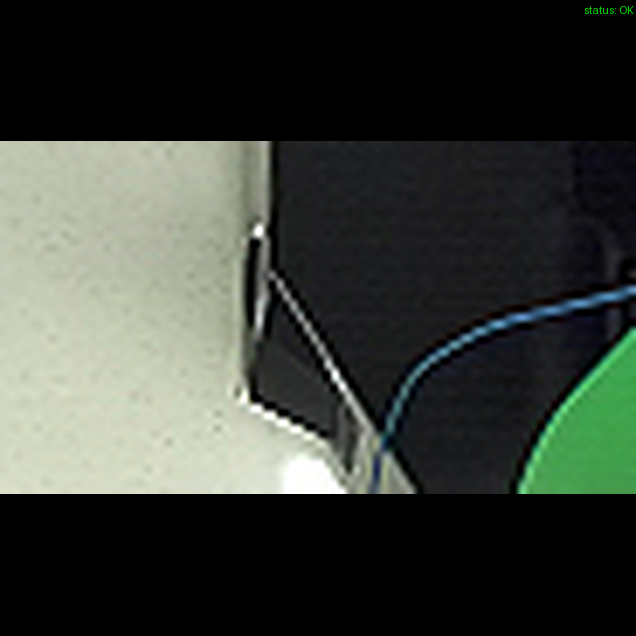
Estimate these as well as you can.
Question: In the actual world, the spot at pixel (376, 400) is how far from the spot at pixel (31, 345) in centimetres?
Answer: Roughly 48.8cm.

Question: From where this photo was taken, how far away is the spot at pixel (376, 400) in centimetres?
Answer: Roughly 39.4cm.

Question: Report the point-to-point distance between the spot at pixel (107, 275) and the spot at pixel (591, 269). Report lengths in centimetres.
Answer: Roughly 54.0cm.

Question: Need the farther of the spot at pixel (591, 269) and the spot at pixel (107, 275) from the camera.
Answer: The spot at pixel (107, 275).

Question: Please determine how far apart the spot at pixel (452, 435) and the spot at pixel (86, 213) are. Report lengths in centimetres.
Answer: Roughly 53.4cm.

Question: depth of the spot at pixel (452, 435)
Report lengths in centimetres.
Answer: Roughly 38.8cm.

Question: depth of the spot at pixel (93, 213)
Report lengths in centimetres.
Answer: Roughly 75.3cm.

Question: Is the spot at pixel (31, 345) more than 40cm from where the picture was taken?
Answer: Yes.

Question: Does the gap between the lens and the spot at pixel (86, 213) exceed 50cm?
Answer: Yes.

